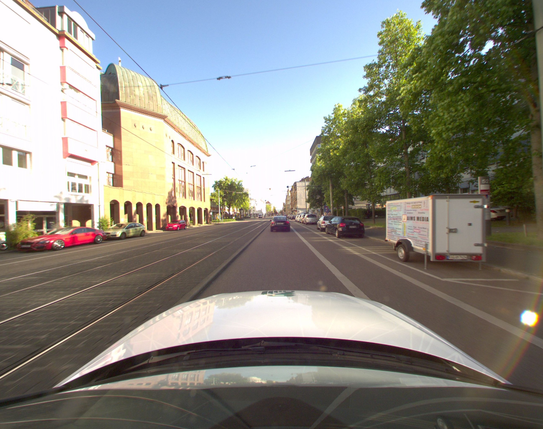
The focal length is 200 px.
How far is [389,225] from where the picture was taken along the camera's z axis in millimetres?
7816

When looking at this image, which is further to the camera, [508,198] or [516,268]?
[508,198]

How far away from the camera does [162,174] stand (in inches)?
1138

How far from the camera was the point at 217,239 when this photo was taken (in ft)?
46.2

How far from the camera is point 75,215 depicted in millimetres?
20666

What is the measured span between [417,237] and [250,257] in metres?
5.50

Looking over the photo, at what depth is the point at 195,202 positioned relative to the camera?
40.1 meters

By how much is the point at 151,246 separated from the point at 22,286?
6.36 meters

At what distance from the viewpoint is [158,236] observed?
21408 mm

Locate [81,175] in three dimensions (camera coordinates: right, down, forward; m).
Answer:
(-16.20, -3.10, 17.01)

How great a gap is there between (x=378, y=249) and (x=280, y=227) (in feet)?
32.3

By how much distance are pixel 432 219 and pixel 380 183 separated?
34.1 ft

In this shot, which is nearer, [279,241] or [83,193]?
[279,241]

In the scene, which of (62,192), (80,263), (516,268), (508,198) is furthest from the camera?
(62,192)

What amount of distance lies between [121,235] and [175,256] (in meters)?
13.8

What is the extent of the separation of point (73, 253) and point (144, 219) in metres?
14.2

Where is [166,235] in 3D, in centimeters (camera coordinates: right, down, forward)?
(-1137, 232, 2132)

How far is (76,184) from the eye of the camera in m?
16.8

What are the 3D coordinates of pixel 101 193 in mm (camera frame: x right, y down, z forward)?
(-16173, -1797, 18914)

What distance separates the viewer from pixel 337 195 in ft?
101

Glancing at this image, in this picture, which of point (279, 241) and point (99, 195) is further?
point (99, 195)

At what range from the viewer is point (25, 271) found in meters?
7.17

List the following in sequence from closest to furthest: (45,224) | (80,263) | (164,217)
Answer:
(80,263) → (45,224) → (164,217)
